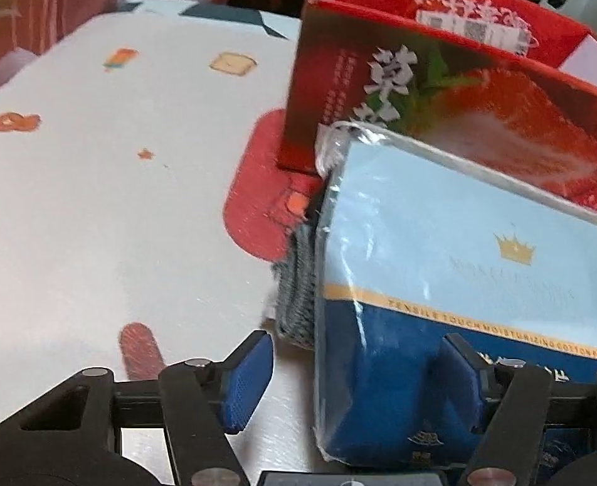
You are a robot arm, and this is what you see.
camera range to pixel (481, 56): 0.256 m
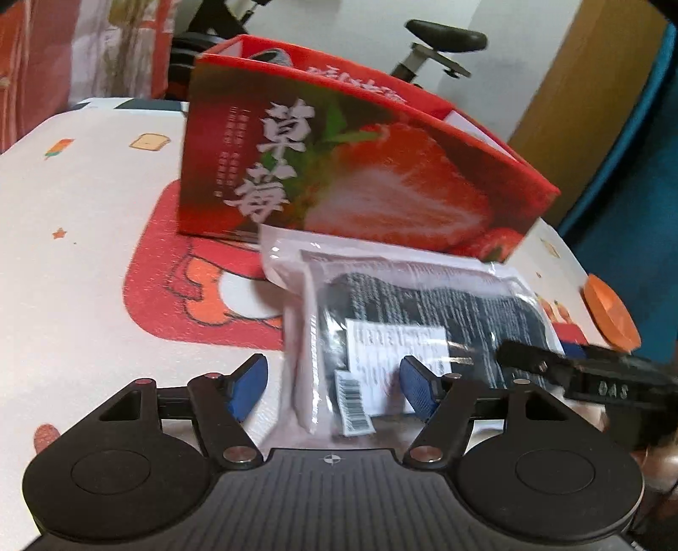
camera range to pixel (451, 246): 0.260 m
